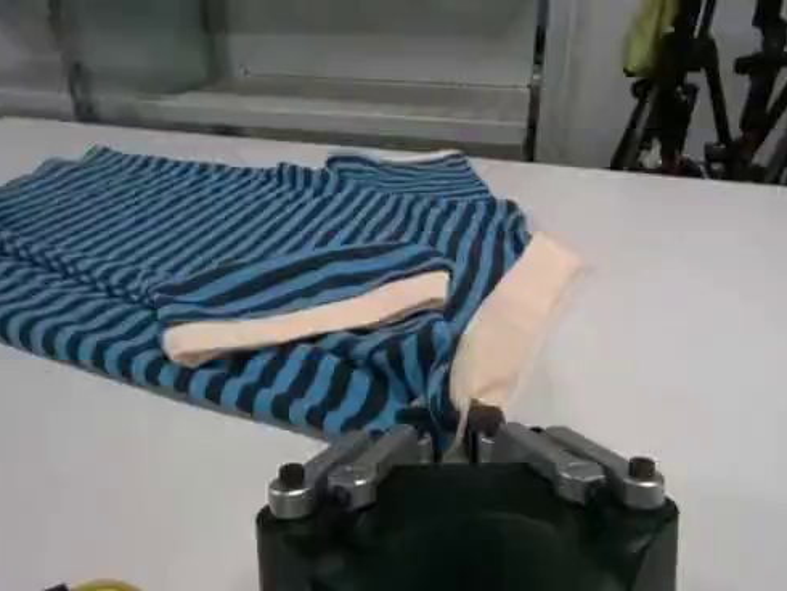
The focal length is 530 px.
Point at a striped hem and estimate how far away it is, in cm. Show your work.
Location: (196, 341)
Endpoints: (165, 350), (446, 291)
Apparent span = √((446 − 165)² + (350 − 291)²) = 287 px
True span ≈ 15.5 cm
Distance = focal length × true span ÷ apparent span = 530 × 15.5 ÷ 287 = 28.6 cm
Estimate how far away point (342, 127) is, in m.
1.08
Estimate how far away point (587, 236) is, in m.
0.41
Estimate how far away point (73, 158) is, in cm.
60.0
